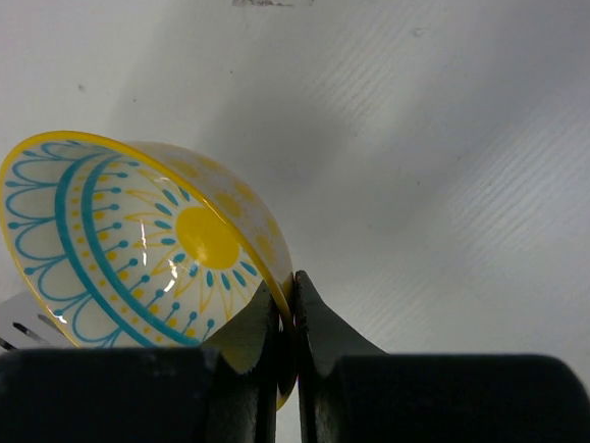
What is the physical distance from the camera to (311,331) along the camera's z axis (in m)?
0.090

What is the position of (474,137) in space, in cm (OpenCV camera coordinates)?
(9.1, -4.2, 20.2)

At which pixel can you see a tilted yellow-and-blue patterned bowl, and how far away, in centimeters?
(153, 250), 18.2 centimeters

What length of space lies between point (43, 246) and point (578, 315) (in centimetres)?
26.1

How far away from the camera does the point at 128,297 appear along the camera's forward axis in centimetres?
18.2

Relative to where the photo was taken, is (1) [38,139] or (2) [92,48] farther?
(2) [92,48]

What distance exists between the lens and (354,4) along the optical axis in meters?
0.200

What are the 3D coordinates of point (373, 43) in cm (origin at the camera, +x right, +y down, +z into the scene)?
(4.0, -9.0, 20.2)

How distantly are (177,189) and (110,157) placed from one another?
2.8cm

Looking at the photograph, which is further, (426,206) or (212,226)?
(426,206)

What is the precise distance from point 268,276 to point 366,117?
0.431 ft

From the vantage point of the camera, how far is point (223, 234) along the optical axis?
0.566 feet

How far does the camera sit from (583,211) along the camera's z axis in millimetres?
198

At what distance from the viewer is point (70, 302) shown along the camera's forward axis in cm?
16.7

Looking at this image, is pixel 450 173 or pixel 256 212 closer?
pixel 256 212

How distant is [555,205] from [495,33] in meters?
0.089

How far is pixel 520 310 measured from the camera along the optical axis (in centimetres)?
21.9

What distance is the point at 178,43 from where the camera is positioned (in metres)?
0.228
